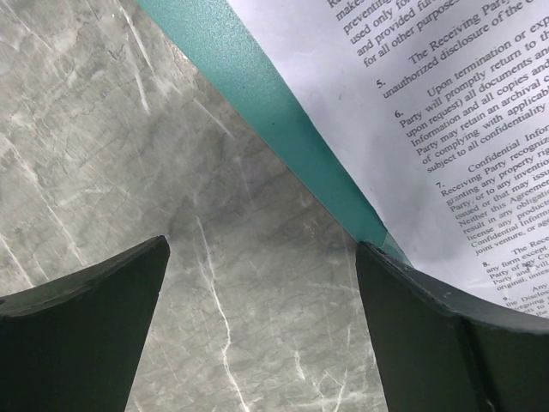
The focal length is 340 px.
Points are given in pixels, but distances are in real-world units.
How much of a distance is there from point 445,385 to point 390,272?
3.9 cm

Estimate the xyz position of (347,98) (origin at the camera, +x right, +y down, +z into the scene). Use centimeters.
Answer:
(2.6, -3.9, 11.9)

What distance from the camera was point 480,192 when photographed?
132 mm

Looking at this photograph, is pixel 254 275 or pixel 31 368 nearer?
pixel 31 368

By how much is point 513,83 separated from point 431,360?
0.094m

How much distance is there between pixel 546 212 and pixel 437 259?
1.77 inches

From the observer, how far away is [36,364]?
0.070m

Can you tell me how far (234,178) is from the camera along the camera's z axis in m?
0.140

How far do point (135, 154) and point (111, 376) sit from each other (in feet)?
0.272

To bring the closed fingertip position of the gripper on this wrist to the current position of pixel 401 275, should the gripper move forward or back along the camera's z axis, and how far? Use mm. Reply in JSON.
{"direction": "back", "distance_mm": 47}

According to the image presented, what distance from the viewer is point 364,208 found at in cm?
14.0

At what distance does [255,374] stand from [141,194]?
0.132 metres

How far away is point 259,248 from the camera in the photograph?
0.515ft

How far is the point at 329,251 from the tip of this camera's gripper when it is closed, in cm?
3.2

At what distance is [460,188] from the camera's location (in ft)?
0.431

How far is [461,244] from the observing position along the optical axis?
14.5 cm

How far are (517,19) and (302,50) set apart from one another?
0.217ft

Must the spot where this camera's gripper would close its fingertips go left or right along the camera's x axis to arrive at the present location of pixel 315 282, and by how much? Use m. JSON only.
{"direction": "right", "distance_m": 0.026}

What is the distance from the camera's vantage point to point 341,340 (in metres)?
0.184

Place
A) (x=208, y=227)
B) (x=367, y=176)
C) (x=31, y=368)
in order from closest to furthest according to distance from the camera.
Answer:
(x=31, y=368), (x=367, y=176), (x=208, y=227)

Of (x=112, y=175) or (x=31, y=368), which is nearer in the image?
(x=31, y=368)

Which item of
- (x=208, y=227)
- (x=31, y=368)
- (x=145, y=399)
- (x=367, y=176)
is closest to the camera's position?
(x=31, y=368)

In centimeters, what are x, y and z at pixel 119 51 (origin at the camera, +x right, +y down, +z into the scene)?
(-5.5, -5.6, 11.9)

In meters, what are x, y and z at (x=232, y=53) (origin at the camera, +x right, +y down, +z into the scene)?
(-0.014, -0.053, 0.115)

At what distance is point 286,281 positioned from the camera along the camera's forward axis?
6.51 inches

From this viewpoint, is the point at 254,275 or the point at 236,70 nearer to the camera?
the point at 236,70

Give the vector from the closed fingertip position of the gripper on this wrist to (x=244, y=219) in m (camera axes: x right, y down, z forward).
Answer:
(-0.007, -0.013, 0.001)
